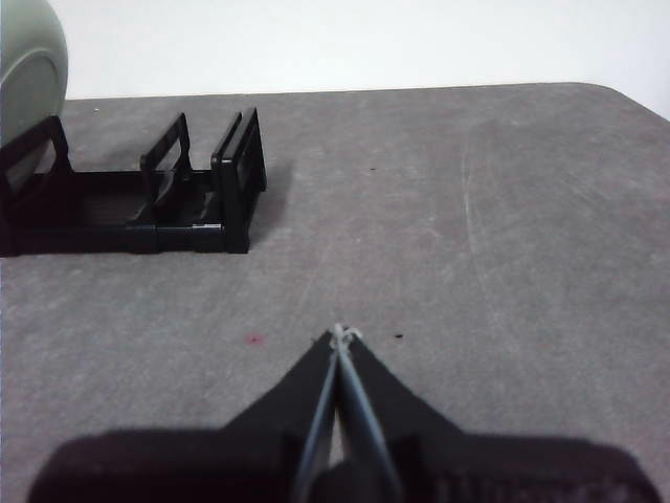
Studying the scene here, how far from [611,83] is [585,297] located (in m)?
0.531

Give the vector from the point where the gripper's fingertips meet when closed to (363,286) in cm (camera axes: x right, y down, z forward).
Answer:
(1.4, 0.0, 19.7)

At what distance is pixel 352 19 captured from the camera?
25.81 inches

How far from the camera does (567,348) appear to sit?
0.278 m

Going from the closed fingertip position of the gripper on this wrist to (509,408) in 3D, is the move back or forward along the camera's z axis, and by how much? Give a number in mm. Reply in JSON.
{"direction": "forward", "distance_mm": 112}

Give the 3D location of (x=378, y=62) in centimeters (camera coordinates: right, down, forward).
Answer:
(5.1, -27.2, 68.8)

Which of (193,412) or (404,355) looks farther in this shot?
(404,355)

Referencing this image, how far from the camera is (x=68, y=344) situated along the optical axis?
29.1 centimetres

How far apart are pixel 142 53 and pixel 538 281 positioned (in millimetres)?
628

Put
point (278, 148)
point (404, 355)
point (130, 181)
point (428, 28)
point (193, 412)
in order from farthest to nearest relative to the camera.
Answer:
point (428, 28), point (278, 148), point (130, 181), point (404, 355), point (193, 412)

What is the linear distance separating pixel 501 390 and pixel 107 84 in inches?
27.71

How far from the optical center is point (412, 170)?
48.7 cm

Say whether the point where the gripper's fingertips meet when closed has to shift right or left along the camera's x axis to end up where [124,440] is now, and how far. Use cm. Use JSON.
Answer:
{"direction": "left", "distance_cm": 2.6}

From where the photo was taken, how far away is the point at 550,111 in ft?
2.043

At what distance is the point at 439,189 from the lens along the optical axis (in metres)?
0.449

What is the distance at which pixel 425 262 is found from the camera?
35.3 centimetres

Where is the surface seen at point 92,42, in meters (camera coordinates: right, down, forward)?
(-0.355, -0.293, 0.670)

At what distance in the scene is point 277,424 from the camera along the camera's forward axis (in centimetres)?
8.0

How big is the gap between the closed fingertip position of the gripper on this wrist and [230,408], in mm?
142

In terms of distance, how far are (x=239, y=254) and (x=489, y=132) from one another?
1.160 feet

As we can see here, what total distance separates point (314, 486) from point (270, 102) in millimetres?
659

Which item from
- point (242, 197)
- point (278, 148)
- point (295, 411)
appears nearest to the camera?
point (295, 411)

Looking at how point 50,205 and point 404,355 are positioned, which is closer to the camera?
point 404,355

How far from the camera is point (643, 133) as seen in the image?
0.549 m

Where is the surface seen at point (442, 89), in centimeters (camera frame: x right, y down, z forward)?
(14.9, -24.2, 71.6)

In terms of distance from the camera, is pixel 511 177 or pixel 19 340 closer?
pixel 19 340

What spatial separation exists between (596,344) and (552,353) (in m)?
0.029
